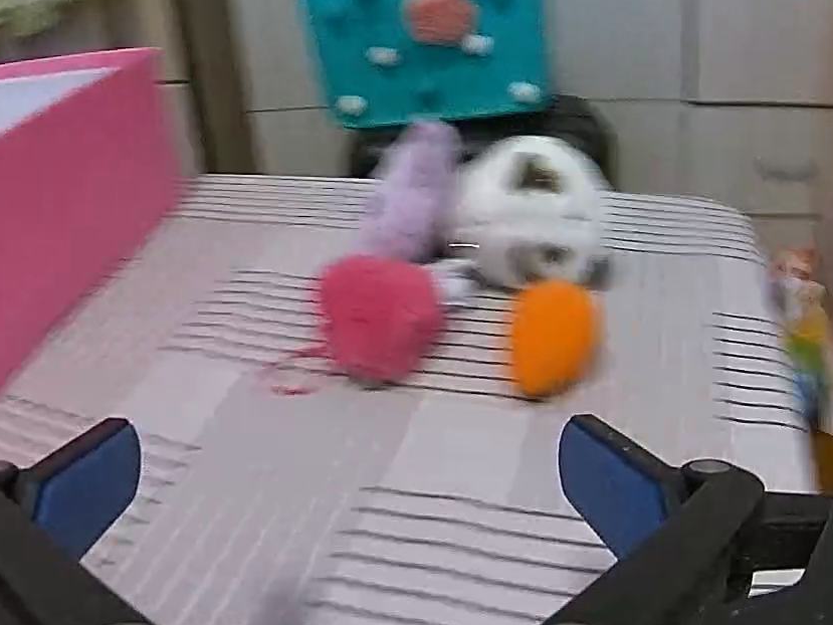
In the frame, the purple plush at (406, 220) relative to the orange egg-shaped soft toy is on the left.
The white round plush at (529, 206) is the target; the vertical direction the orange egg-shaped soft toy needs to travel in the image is up.
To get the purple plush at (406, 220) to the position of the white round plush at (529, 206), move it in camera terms 2.1 inches to the right, 0.2 inches up and 1.1 inches back.
